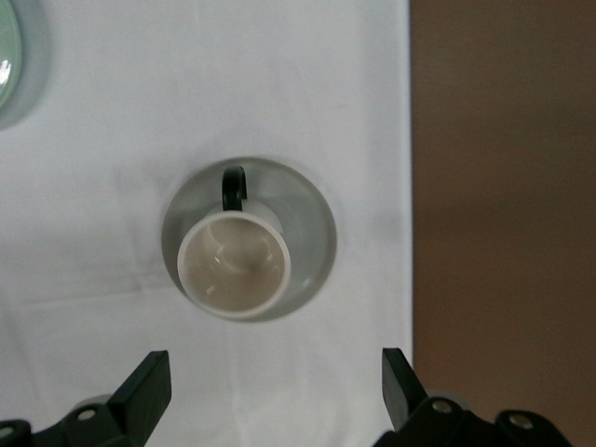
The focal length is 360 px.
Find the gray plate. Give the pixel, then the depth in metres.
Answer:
(313, 232), 0.382 metres

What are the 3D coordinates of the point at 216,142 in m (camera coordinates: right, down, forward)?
(-0.082, -0.082, 0.354)

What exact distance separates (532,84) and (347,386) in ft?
1.288

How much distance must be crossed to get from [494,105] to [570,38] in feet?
0.298

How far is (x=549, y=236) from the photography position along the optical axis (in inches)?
15.98

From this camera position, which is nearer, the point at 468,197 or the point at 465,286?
the point at 468,197

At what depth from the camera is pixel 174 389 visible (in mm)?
431

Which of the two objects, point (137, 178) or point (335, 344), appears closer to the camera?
point (137, 178)

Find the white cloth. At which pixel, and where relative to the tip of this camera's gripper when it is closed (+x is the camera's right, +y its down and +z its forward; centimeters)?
[204,85], offset (-8.0, -19.2, 17.5)

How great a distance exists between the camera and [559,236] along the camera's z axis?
407 millimetres

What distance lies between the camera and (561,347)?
1.476 ft

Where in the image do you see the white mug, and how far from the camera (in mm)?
(232, 264), 385 mm

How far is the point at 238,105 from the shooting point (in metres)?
0.345

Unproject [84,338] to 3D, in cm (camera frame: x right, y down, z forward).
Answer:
(-24.5, 12.9, 40.4)

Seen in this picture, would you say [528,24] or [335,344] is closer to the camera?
[528,24]

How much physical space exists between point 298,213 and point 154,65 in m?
0.196

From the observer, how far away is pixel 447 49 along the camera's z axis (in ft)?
1.129

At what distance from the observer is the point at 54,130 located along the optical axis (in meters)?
0.341

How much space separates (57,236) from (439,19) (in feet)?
1.427

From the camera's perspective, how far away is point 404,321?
0.424 metres
